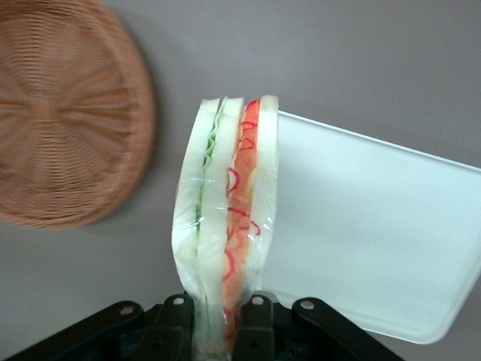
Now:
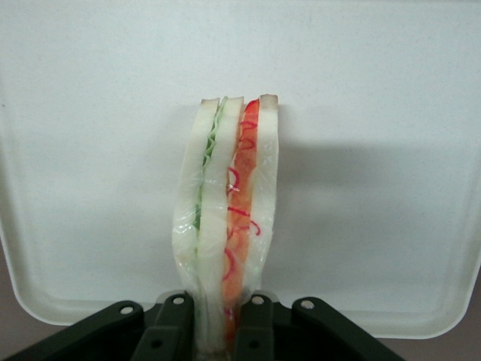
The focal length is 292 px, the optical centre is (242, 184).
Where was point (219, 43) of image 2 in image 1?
[360, 163]
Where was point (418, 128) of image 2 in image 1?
[446, 229]
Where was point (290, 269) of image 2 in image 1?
[355, 287]
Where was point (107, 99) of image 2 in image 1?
[291, 174]
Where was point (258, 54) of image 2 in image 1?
[377, 173]
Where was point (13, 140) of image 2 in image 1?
hidden
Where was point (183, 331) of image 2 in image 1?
on the gripper
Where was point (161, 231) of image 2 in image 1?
[291, 249]
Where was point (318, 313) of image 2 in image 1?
on the gripper
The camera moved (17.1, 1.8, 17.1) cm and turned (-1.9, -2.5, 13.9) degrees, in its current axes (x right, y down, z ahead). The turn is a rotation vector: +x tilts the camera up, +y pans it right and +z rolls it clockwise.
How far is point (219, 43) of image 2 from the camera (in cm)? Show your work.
In image 1: (360, 163)
Lens distortion: small
Corrected for the turn = (360, 163) rotated by (1.9, 2.5, -13.9) degrees = (366, 123)
Parallax in x = 366 - 219 = 147 px
Pixels from centre = 366 - 242 = 124 px
Depth = (focal length * move right - pixels from centre * move ahead) / parallax = (292 * 17.1 - 124 * 17.1) / 147 = (4993.2 - 2120.4) / 147 = 2872.8 / 147 = 19.5 cm
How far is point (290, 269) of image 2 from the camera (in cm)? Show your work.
In image 1: (355, 287)
Lens distortion: small
Corrected for the turn = (355, 287) rotated by (1.9, 2.5, -13.9) degrees = (389, 246)
Parallax in x = 389 - 290 = 99 px
Pixels from centre = 389 - 242 = 147 px
Depth = (focal length * move right - pixels from centre * move ahead) / parallax = (292 * 17.1 - 147 * 17.1) / 99 = (4993.2 - 2513.7) / 99 = 2479.5 / 99 = 25.0 cm
